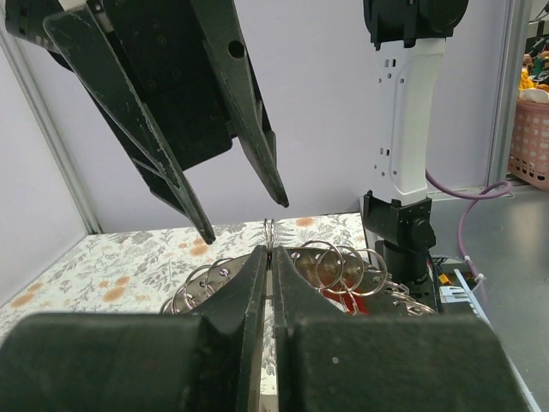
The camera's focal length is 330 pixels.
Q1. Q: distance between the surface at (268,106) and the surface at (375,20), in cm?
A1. It comes to 38.8cm.

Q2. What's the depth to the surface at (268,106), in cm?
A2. The camera is 74.4cm from the surface at (268,106).

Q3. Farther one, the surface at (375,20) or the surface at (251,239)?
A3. It would be the surface at (251,239).

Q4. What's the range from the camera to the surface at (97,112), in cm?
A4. Depth: 80.1cm.

